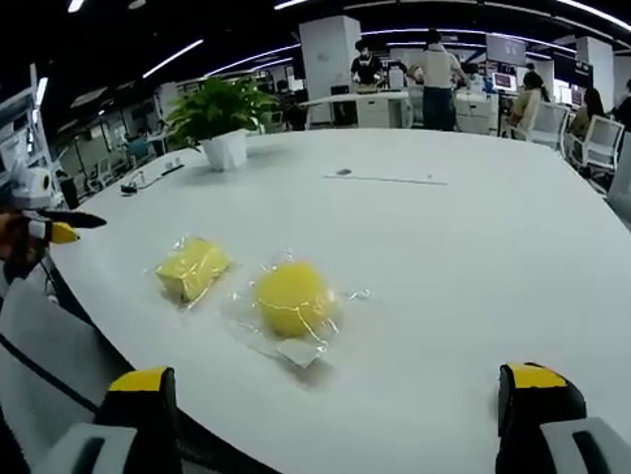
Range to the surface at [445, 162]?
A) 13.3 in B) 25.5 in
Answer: B
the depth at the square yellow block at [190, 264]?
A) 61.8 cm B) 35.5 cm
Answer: B
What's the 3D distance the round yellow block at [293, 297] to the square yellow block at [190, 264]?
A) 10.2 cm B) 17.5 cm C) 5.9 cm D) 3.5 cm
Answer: B
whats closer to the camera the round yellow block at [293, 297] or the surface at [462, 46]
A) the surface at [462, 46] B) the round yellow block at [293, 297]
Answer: B
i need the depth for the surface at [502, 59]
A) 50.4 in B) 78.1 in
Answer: B
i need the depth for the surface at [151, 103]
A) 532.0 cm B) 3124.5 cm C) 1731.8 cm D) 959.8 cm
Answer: A
